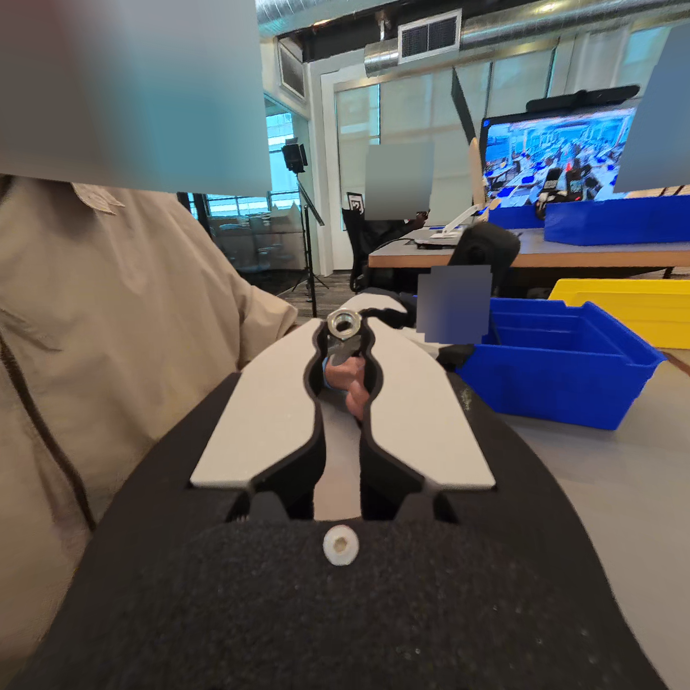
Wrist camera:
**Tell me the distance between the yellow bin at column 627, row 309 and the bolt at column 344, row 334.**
Approximately 619 millimetres.

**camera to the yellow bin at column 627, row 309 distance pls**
Depth: 507 millimetres.

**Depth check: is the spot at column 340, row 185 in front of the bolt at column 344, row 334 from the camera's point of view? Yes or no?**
no

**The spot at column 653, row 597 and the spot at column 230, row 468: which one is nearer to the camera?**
The spot at column 230, row 468 is closer to the camera.

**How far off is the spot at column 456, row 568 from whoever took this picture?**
Roughly 47 millimetres.

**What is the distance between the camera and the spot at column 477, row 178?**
1068 millimetres.

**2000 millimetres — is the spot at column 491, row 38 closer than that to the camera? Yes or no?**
no

